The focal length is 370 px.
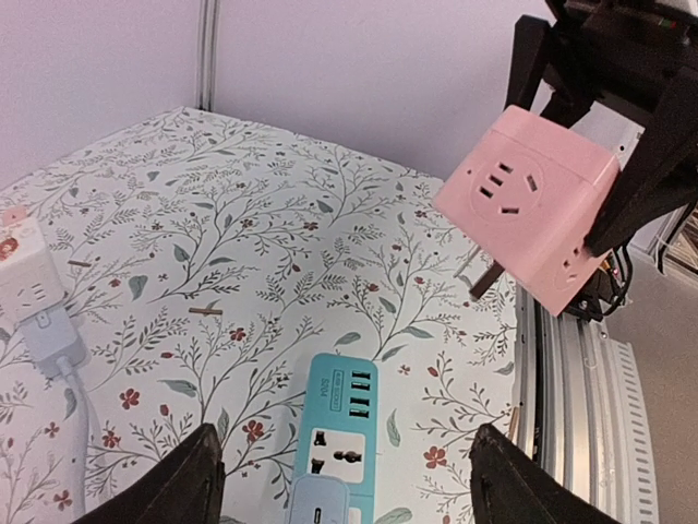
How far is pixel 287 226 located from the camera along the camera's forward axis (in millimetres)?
429

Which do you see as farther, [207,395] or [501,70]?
[501,70]

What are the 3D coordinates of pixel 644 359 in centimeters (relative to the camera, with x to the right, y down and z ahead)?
(36.8, 12.8, 34.6)

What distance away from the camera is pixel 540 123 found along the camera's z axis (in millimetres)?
129

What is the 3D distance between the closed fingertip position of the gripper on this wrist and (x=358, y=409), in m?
0.147

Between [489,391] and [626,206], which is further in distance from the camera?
[489,391]

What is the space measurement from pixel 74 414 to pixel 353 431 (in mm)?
204

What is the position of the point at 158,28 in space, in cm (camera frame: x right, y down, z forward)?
(-35.8, -43.4, 55.8)

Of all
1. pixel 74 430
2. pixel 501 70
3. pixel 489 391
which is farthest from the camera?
pixel 501 70

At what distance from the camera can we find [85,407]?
0.211 metres

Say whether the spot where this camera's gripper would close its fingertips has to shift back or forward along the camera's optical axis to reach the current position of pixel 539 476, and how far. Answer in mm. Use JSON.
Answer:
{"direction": "back", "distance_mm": 29}

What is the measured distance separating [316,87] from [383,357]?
557 mm

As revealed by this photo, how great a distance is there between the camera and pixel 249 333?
0.301 m

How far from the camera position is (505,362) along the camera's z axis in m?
0.320

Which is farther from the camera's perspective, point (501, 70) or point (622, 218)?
point (501, 70)

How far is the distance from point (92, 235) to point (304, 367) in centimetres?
28.7

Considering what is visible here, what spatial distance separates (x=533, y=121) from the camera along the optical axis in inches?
5.18

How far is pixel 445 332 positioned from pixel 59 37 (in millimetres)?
666

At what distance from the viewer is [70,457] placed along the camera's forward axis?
7.06 inches

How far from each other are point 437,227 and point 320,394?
0.318 metres

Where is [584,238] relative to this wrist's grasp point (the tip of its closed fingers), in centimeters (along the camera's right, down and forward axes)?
(8.8, -5.9, 2.7)

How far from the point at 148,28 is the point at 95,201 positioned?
0.378 meters

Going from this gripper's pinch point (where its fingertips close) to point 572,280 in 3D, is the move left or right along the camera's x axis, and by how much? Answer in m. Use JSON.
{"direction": "right", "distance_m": 0.092}

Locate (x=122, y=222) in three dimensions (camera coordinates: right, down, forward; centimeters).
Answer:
(-26.2, -4.0, 38.2)

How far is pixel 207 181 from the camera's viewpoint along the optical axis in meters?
0.480

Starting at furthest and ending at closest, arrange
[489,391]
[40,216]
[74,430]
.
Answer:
[40,216] → [489,391] → [74,430]

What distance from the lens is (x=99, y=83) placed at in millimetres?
494
